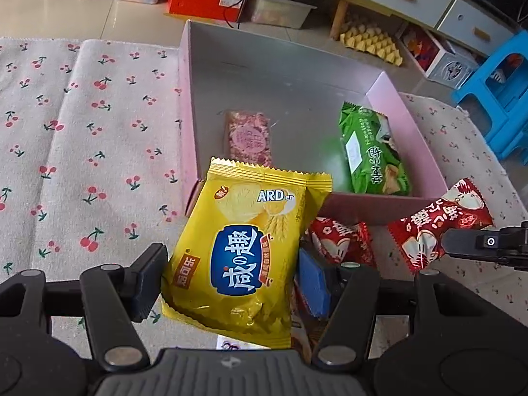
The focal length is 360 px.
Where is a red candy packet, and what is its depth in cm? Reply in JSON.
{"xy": [439, 224], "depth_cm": 21.4}
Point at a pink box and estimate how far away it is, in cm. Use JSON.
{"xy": [397, 100], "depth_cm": 38.4}
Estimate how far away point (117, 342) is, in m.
0.06
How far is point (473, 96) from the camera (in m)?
1.22
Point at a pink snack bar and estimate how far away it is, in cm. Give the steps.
Pixel: (249, 136)
Edge pixels: (226, 141), (269, 137)
Size in the image = sqrt((269 - 226)^2 + (141 - 137)^2) = 43 px
True size: about 3.5 cm
Distance from the camera = focal length * true size / size in the image = 360 * 3.5 / 43 = 29.3 cm
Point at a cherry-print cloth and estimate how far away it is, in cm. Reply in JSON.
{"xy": [13, 136], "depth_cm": 25.3}
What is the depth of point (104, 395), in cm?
4.8
